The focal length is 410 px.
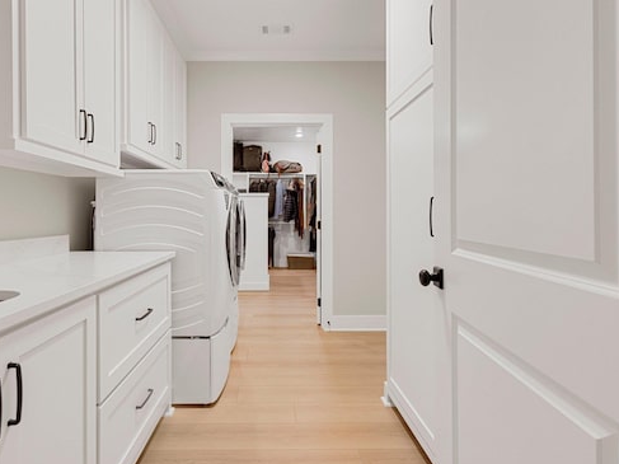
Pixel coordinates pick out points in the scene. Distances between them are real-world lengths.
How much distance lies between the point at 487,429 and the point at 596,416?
327mm

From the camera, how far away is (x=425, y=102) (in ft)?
5.73

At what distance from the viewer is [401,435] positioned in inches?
79.2

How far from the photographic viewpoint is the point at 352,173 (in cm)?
380

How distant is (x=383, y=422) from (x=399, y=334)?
17.6 inches

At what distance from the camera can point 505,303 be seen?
0.79m

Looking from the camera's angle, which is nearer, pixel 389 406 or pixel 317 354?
pixel 389 406

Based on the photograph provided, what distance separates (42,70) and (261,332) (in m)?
2.79

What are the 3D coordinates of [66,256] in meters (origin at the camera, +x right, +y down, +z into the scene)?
(-1.19, 0.12, 1.91)

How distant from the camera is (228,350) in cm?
263

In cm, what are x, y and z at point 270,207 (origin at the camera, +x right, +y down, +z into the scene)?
(-72, -44, 722)

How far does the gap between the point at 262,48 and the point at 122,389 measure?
121 inches

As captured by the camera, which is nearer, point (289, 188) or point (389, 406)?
point (389, 406)

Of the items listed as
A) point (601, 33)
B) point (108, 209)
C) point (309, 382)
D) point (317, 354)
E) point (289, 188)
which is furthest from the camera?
point (289, 188)

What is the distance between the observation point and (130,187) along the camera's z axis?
2.12m

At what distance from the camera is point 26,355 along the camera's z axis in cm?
86

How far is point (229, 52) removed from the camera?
3614mm

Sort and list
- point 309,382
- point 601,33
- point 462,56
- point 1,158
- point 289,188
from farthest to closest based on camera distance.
point 289,188
point 309,382
point 1,158
point 462,56
point 601,33

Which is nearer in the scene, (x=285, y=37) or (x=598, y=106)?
(x=598, y=106)

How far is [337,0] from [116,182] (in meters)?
1.95

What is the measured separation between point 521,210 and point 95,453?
136cm

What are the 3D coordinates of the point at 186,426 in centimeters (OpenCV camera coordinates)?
(-62, 97, 201)

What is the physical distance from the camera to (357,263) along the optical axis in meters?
3.81
